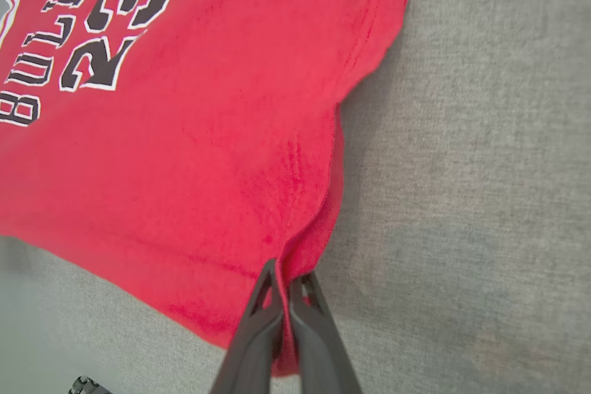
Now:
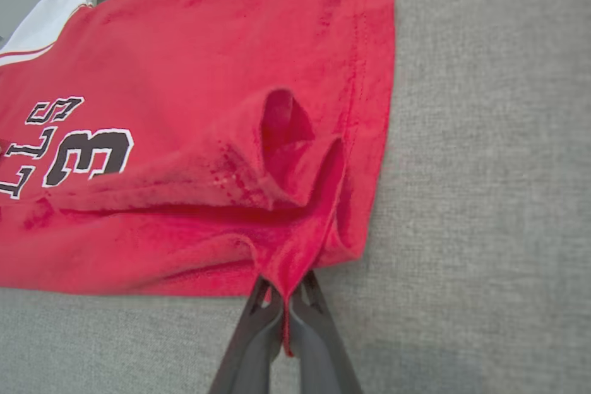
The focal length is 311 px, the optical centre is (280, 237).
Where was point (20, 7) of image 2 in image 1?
out of view
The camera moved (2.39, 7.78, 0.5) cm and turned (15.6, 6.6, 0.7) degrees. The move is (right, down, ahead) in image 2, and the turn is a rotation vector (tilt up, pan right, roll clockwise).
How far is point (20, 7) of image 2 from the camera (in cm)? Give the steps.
Match in image 1: out of view, so can't triangulate
Depth by eye ≈ 77.5 cm
